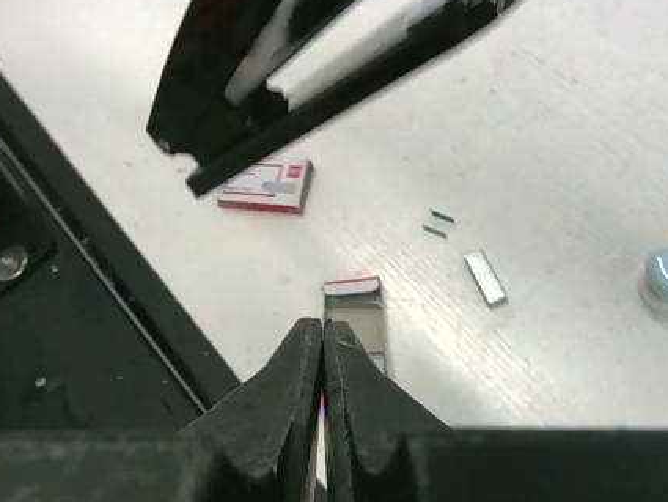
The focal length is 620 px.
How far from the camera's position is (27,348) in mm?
460

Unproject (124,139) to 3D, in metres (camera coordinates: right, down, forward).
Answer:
(-0.176, -0.094, 0.520)

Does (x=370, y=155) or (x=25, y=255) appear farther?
(x=25, y=255)

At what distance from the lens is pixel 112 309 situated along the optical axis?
458 millimetres

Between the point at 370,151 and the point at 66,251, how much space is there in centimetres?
25.1

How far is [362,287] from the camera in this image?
1.343 feet

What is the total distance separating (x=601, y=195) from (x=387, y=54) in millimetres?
303

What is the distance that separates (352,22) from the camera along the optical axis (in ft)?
1.674

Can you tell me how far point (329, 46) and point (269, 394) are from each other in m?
0.452

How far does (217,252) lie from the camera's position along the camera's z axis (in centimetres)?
45.5

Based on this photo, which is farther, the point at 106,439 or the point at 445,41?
the point at 445,41

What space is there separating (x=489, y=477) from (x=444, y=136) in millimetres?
432

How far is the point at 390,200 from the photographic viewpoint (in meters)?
0.437

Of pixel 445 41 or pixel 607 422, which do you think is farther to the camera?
pixel 607 422

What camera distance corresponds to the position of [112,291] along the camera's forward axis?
1.531 feet

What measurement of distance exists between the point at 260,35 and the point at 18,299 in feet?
1.312

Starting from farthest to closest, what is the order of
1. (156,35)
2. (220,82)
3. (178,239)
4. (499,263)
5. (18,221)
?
(156,35) → (18,221) → (178,239) → (499,263) → (220,82)

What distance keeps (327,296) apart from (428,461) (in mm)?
386

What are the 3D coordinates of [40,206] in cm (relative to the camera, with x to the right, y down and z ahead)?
(-24.5, -3.7, 51.2)

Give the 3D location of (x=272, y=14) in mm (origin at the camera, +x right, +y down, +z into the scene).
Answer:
(-16, -60, 158)

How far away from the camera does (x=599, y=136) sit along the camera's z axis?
1.375 feet

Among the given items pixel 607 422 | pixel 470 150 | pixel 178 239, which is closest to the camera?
pixel 607 422

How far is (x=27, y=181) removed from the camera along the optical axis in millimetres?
532
